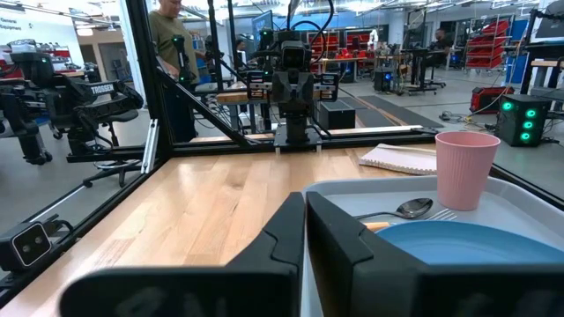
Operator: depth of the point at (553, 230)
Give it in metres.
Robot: The point at (553, 230) lies at roughly 0.37 m from the camera.
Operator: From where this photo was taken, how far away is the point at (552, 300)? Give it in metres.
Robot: The distance between the lens and the point at (552, 300) is 0.03 m.
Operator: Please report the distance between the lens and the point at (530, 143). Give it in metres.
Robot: In camera coordinates, the point at (530, 143) has a depth of 3.21 m.
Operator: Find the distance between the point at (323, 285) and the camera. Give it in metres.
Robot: The point at (323, 285) is at a depth of 0.08 m.
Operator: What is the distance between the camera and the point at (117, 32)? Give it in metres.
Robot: The depth at the point at (117, 32) is 4.56 m.
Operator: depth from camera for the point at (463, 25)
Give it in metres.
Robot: The camera sees the point at (463, 25) at a depth of 4.78 m.
